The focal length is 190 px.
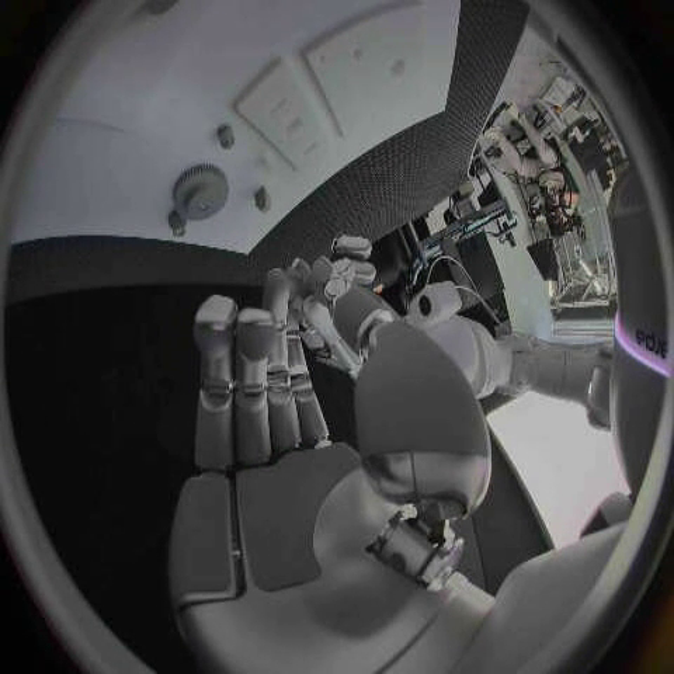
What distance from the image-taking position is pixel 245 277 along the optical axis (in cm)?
41.7

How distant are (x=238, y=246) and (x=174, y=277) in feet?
0.399

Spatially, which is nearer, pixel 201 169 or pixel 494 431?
pixel 201 169

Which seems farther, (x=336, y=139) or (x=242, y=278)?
(x=242, y=278)

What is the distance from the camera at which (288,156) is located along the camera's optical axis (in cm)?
17.8

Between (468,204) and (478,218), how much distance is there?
1.437ft

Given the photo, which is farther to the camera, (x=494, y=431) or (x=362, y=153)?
(x=494, y=431)

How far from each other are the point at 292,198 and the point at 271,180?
59mm

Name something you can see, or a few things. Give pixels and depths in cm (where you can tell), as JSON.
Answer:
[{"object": "board", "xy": [127, 100]}, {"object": "gear", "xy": [201, 190], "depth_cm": 14.5}]

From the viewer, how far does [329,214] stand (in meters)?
0.354

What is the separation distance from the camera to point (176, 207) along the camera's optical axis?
141mm

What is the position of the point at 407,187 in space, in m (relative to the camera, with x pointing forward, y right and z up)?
(0.362, 0.174, 0.271)

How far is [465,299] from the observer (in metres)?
0.849

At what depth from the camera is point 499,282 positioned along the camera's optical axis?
0.789 m

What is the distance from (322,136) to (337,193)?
0.425 feet

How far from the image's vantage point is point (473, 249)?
87.9cm

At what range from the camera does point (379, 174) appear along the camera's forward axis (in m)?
0.290

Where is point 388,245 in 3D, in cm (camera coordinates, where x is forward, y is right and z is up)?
(126.1, 40.4, 51.9)
